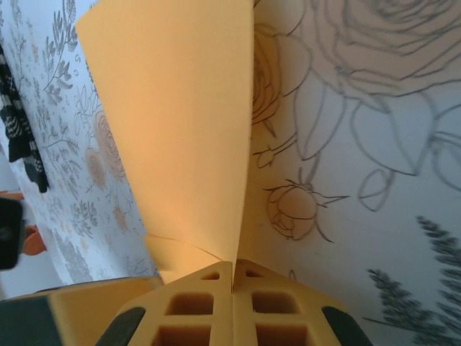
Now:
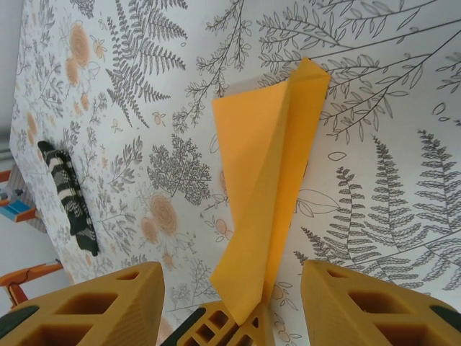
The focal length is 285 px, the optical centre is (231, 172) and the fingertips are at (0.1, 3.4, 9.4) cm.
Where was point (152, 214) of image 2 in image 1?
[97, 143]
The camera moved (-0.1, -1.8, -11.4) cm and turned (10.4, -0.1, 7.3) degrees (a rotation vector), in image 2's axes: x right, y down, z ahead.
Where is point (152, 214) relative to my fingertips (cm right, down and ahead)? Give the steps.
Match in image 1: (97, 143)
Lens distortion: small
Without the rotation = (97, 143) rotated by (-10.4, 0.1, -7.3) degrees = (98, 212)
Disparity in x = 98 - 152 = -54 px
Pixels from centre = 98 - 231 = -133 px
Depth = (focal length * move right - pixels from centre * move ahead) / disparity = (285 * (-0.1) - (-133) * (-11.4)) / (-54) = (-28.5 - 1516.2) / (-54) = -1544.7 / (-54) = 28.6 cm
Right of the camera = (x - centre x) * depth / focal length = (152 - 231) * 28.6 / 285 = -7.9 cm
Down from the camera = (y - centre y) * depth / focal length = (214 - 172) * 28.6 / 285 = 4.2 cm
From the fingertips = (right, down, depth) - fingertips = (-7.9, 4.2, 28.6) - (0.1, 3.4, 9.4) = (-8.0, 0.8, 19.2) cm
Would the fingertips close on that exact spot? no
